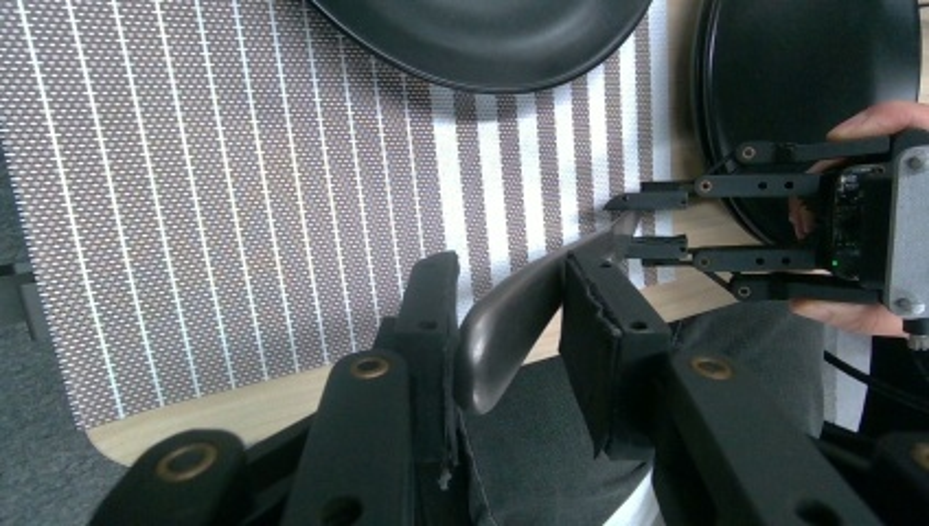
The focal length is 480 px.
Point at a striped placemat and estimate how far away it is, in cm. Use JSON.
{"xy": [246, 169], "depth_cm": 18.9}
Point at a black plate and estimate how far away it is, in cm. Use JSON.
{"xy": [491, 47], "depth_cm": 21.1}
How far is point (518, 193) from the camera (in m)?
0.243
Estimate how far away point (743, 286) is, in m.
0.224
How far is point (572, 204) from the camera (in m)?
0.259
